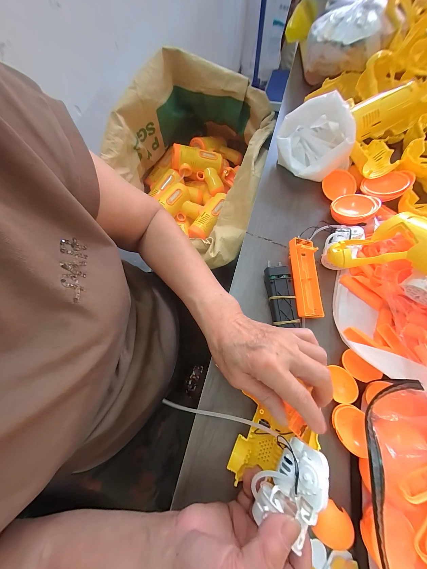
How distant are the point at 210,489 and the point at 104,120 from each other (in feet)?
3.881

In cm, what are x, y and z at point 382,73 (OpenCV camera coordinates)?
(30.7, -38.5, 35.9)

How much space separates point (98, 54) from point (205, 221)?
0.715 meters

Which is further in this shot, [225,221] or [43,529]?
[225,221]

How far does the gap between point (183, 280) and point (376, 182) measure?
351mm

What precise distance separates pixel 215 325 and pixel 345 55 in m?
0.547

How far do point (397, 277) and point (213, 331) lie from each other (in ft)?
0.773

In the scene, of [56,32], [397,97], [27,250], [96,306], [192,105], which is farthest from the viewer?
[56,32]

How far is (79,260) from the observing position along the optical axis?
0.577 ft

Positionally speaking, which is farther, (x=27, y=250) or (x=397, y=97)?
(x=397, y=97)

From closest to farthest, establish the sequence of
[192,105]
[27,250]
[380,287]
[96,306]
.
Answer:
1. [27,250]
2. [96,306]
3. [380,287]
4. [192,105]

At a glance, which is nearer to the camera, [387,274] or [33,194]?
[33,194]

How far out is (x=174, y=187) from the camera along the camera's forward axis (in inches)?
19.53

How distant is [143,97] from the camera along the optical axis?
1.349 feet

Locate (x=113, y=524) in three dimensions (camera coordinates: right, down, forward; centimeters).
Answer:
(-9.2, 22.2, 18.2)

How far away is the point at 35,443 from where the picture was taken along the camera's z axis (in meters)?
0.148

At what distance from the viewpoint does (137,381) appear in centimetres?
26.6

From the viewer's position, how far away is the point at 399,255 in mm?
220

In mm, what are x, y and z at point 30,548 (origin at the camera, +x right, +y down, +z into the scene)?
(-162, 233, 174)

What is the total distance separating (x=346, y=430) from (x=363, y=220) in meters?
0.270

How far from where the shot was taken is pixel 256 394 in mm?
183

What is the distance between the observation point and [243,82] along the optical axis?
1.503 feet

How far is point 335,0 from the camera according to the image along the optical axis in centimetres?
39.1
